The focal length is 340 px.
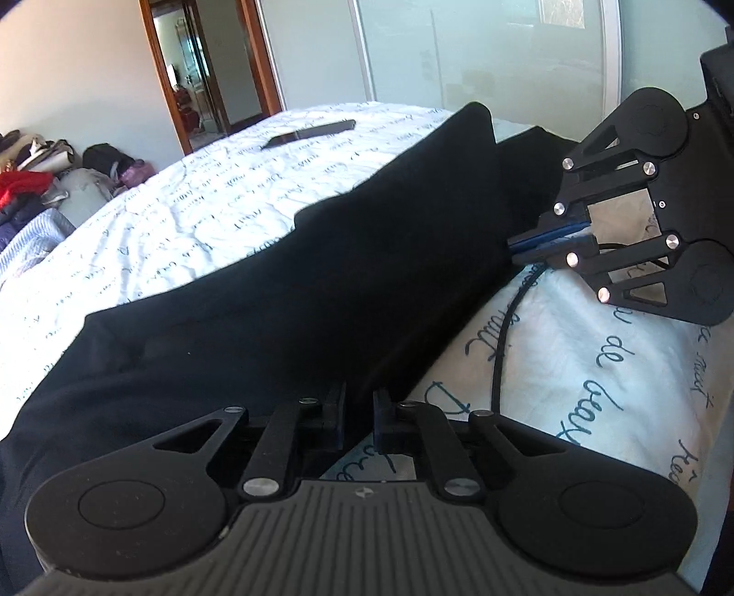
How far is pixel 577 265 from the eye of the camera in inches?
6.32

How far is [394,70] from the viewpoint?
0.83 metres

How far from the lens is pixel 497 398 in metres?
0.14

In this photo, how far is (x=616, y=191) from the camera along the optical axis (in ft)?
0.44

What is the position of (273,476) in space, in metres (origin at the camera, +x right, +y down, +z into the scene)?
(-0.018, 0.034, 0.062)

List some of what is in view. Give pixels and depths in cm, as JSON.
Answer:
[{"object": "phone", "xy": [308, 133], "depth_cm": 51.3}, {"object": "bedsheet", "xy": [193, 216], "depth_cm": 35.7}]

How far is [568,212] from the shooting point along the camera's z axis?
162mm

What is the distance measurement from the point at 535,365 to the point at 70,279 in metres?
0.50

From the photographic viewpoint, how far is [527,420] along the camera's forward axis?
0.13 m

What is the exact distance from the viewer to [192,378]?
0.554ft

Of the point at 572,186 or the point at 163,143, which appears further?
the point at 163,143

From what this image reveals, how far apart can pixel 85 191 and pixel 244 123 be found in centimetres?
279.0

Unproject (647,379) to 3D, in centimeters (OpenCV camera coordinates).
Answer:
(13.9, 3.6, 12.2)

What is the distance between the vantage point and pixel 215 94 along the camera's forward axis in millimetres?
3333

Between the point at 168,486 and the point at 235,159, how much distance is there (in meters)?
0.54

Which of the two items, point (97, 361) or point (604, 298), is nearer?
point (604, 298)

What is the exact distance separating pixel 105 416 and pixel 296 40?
150.5 centimetres
